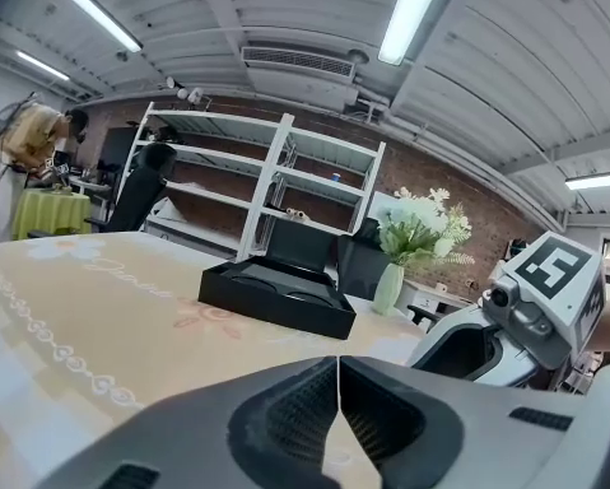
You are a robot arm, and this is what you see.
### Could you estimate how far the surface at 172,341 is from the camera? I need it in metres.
0.158 m

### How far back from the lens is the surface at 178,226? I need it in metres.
2.036 m

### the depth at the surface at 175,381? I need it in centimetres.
11.5 cm

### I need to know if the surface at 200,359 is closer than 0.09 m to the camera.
No

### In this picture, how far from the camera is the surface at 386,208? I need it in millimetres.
433 mm

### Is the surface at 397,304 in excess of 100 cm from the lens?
Yes

